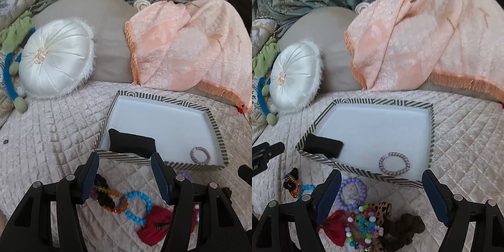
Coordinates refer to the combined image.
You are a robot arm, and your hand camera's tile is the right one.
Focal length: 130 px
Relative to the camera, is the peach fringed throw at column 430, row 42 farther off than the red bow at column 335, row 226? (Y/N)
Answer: Y
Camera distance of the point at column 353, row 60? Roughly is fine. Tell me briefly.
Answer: Looks like 0.45 metres.
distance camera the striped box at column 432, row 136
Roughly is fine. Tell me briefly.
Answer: The striped box at column 432, row 136 sits about 0.26 metres away.
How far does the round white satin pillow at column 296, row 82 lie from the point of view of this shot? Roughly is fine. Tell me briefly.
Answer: Approximately 0.46 metres.
